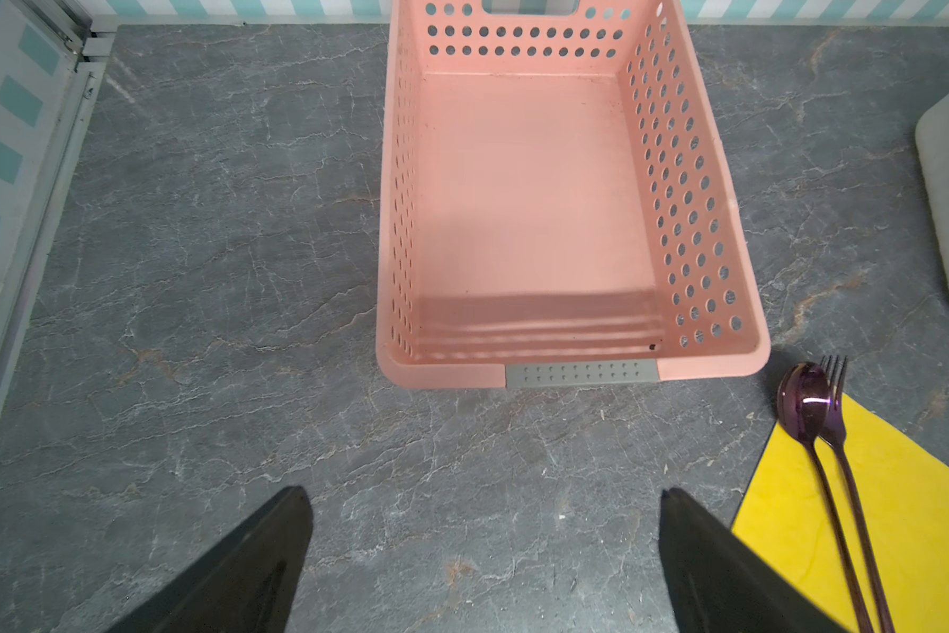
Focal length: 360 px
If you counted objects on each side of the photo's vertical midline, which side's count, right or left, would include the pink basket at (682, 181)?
right
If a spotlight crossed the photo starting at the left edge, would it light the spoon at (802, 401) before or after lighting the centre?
after
